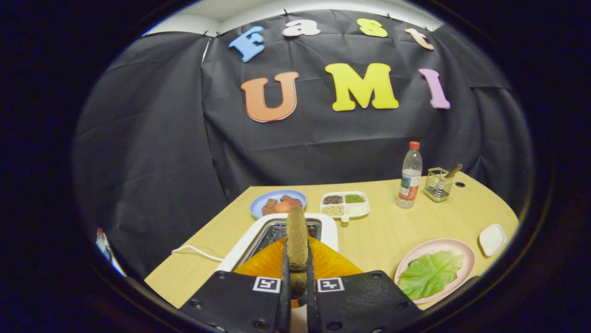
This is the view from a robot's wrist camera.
nearest pick (the blue plate at column 261, row 201, the surface at column 209, row 168): blue plate at column 261, row 201
more distant: the white toaster at column 329, row 228 or the plastic bottle at column 409, row 175: plastic bottle
distance from the plastic bottle at column 409, row 175 to the white toaster at column 329, row 228 (cm): 35.3
distance the surface at column 392, row 197 to the blue plate at column 261, row 201 (cm): 50.0
nearer of the surface at column 221, row 184 and the surface at column 418, row 152: surface at column 418, row 152
the surface at column 392, row 197 camera depth (cm): 48.5
depth reading for the surface at column 387, row 155 (cm): 70.8
viewer distance to the surface at column 358, row 262 (cm): 24.3
